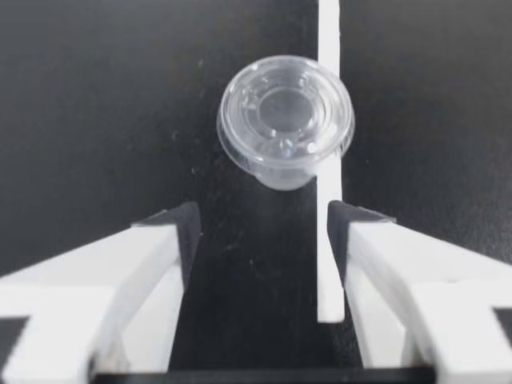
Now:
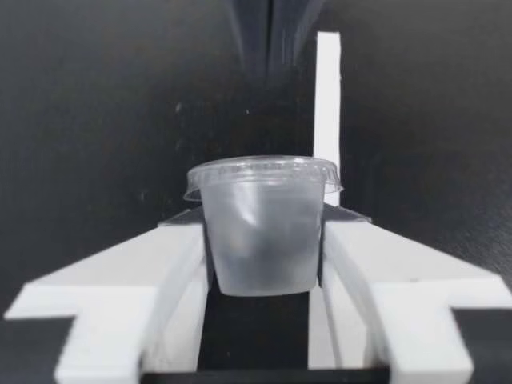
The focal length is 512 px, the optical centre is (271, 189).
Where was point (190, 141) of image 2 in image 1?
[208, 90]
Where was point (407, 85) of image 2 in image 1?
[399, 37]
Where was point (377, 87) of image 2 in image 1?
[372, 40]
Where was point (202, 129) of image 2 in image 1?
[218, 79]
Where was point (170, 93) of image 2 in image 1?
[189, 50]
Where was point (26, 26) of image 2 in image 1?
out of view
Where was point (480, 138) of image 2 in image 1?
[464, 80]
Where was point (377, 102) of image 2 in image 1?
[372, 52]
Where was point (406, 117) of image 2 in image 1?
[397, 64]
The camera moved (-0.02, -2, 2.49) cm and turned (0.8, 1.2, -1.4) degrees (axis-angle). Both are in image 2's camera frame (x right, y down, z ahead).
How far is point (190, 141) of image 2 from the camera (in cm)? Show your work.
Match in image 1: (208, 90)
Lens distortion: small
With the camera's turn undone = (208, 90) rotated by (-0.8, -1.2, 1.4) degrees = (200, 95)
Disparity in y = 95 − 141 = -46 px
Pixels from centre = 95 − 189 = -94 px
Depth = (focal length × move down − pixels from centre × move ahead) ÷ disparity = (512 × (-2) − (-94) × 2.49) ÷ (-46) = (-1024 − (-234.06)) ÷ (-46) = -789.94 ÷ (-46) = 17.2 cm
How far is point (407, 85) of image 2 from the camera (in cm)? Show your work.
Match in image 1: (399, 37)
Lens distortion: small
With the camera's turn undone = (399, 37) rotated by (-0.8, -1.2, 1.4) degrees = (391, 49)
Disparity in y = 49 − 85 = -36 px
Pixels from centre = 49 − 189 = -140 px
Depth = (focal length × move down − pixels from centre × move ahead) ÷ disparity = (512 × (-2) − (-140) × 2.49) ÷ (-36) = (-1024 − (-348.6)) ÷ (-36) = -675.4 ÷ (-36) = 18.8 cm
